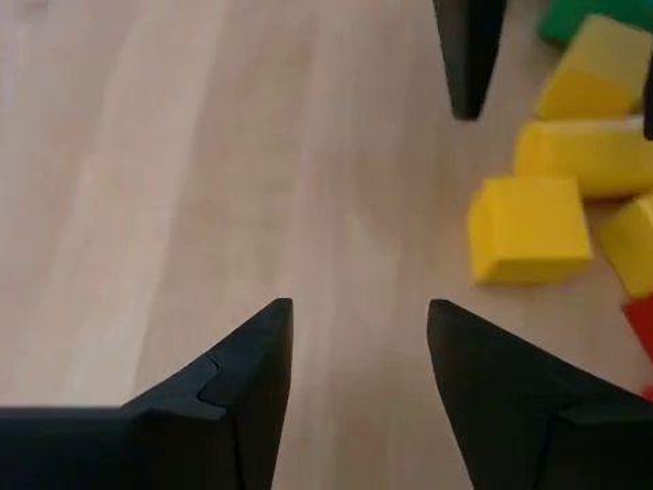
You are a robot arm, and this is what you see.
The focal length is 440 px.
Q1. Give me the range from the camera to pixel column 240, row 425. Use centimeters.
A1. 6.2 centimetres

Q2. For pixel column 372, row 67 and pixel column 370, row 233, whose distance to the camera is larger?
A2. pixel column 372, row 67

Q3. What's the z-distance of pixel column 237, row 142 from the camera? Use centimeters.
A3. 19.3 centimetres

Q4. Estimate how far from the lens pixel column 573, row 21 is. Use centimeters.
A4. 18.9 centimetres

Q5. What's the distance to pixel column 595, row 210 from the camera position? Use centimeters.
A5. 17.7 centimetres

